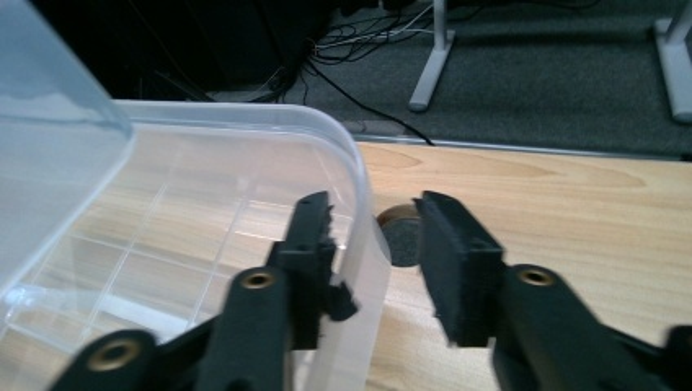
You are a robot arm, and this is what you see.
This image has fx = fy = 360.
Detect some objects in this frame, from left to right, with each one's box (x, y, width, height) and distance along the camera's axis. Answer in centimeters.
- dark round object: [377, 205, 42, 62]; 24.9 cm
- grey metal table leg: [408, 0, 47, 112]; 130.9 cm

